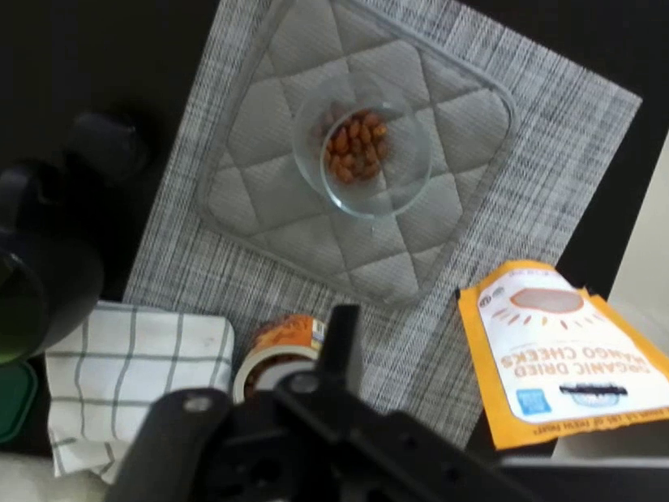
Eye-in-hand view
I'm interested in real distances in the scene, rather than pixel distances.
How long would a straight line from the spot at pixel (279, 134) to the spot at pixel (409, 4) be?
0.137 m or so.
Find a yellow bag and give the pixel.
(572, 350)
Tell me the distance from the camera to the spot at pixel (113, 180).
The spot at pixel (113, 180) sits about 0.449 m away.
